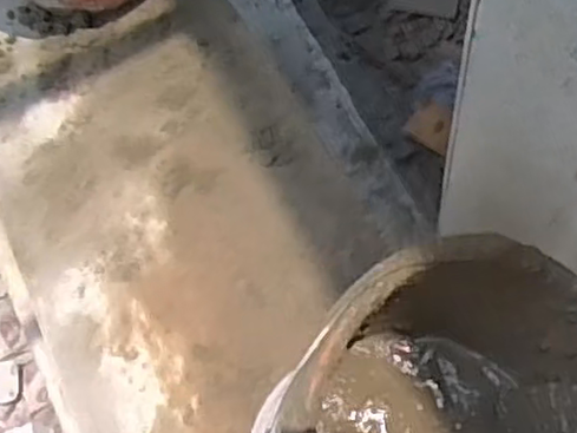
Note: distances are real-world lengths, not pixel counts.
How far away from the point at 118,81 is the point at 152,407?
13.37 inches

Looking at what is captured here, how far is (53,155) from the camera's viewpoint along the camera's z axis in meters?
0.781

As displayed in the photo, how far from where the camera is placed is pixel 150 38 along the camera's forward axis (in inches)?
33.24

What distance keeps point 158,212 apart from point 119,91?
0.153 m

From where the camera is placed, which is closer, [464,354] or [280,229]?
[464,354]

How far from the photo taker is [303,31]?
2267mm

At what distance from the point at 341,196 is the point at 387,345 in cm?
20.1

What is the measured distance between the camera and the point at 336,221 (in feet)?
2.329

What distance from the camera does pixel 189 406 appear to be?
0.651 metres

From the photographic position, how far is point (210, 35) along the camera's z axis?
2.730ft

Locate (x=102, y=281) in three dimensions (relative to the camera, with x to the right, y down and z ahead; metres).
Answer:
(-0.162, 0.056, 0.711)

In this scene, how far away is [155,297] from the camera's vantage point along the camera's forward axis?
0.700m

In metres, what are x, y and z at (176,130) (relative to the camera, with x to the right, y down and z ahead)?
(-0.109, -0.084, 0.781)

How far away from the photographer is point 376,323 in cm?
53.8

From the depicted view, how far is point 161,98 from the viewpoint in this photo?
0.802 meters

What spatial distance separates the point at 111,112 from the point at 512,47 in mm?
429

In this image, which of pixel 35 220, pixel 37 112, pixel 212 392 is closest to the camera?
pixel 212 392

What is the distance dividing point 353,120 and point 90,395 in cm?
160.3

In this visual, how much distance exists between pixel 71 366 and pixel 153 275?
10.0 cm

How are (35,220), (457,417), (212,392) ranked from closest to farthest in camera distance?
(457,417), (212,392), (35,220)

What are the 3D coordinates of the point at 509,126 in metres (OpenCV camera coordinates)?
(0.267, -0.108, 0.951)

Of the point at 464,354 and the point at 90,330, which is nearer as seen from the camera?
the point at 464,354
